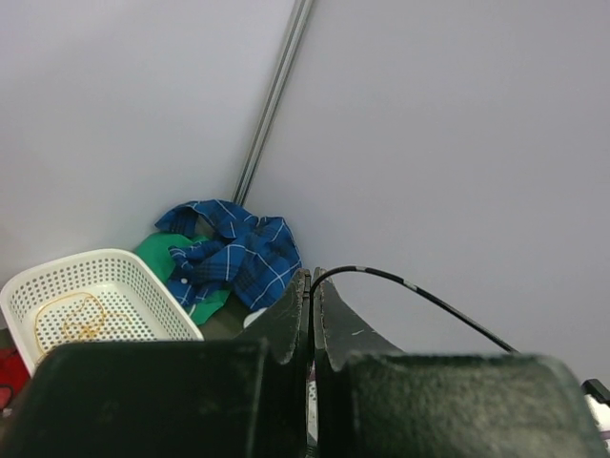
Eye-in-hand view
Operator: Determine whether the spot at (96, 278) is located at a distance greater than 1.3 metres from the camera.
Robot: No
Operator: Work out how far the spot at (119, 417) is from the camera's viewpoint. Roughly is fine. Use a full sentence.
Robot: Relative to the camera, the spot at (119, 417) sits at a depth of 0.03 metres.
Operator: hey which is further back, the spot at (278, 315) or the spot at (337, 158)
Use a full sentence.
Robot: Ranking the spot at (278, 315) and the spot at (337, 158) by depth, the farther comes out as the spot at (337, 158).
